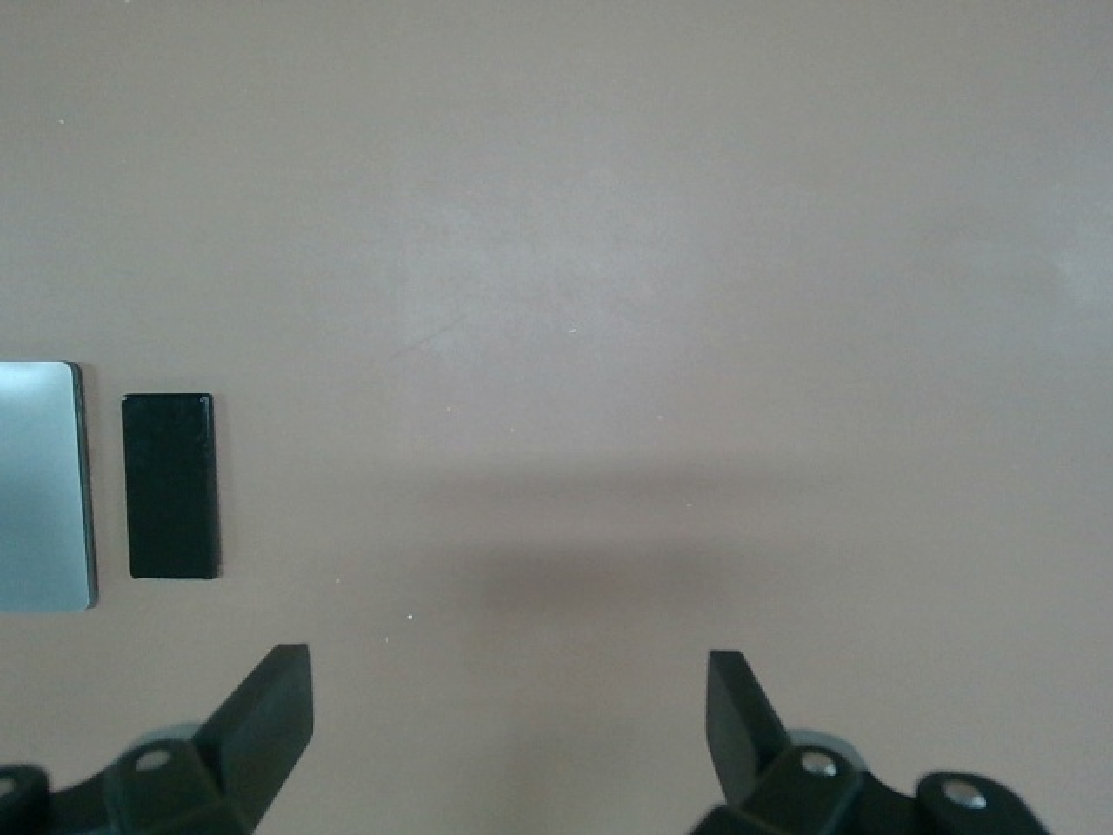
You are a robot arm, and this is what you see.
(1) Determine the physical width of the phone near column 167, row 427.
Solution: approximately 7.5 cm
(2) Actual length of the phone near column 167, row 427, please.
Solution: approximately 15.4 cm
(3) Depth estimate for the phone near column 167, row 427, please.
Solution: approximately 55.6 cm
